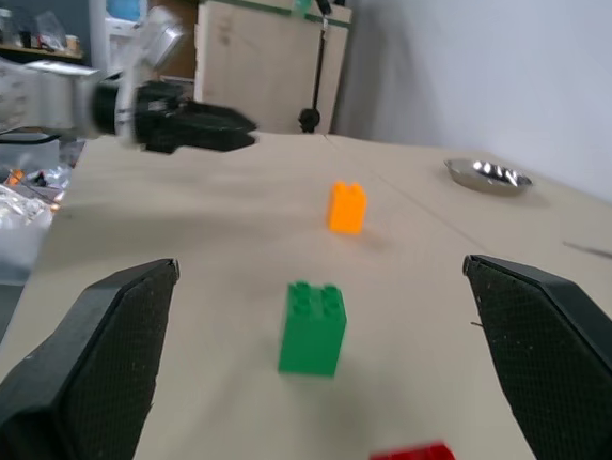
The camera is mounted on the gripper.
1. Which sits closer to the camera, the point at column 51, row 279 or the point at column 396, row 389, in this frame?
The point at column 396, row 389
2. Which sits closer to the camera, the point at column 257, row 422 or the point at column 195, row 119, in this frame?
The point at column 257, row 422
3. Which sits closer to the camera, the point at column 293, row 383 or the point at column 594, row 336, in this frame?
The point at column 594, row 336
4. Please estimate how far the point at column 195, row 119 lies from the point at column 51, row 279.
Around 0.172 m
